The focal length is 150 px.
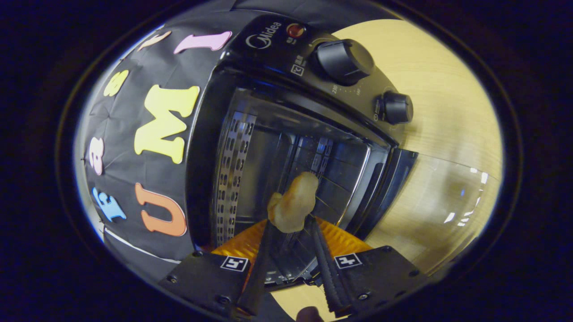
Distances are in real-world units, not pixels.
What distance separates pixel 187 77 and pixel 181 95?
108 mm

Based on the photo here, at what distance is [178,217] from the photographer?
18.60 inches

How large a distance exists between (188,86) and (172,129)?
8.67 inches

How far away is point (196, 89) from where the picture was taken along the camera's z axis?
1.396ft

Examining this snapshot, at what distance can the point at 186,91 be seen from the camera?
41.0 centimetres

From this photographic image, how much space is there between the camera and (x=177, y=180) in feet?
1.623

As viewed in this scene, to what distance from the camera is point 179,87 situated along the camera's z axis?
0.392 meters

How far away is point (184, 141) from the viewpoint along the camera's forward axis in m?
0.471

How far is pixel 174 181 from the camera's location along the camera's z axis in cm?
48.7

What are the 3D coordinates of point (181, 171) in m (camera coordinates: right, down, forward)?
(-0.465, 0.038, 0.505)

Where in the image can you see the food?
(292, 203)

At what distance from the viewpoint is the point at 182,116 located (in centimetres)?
43.8

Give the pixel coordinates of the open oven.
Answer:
(233, 147)

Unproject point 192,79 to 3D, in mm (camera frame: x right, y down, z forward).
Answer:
(-411, -412, 402)
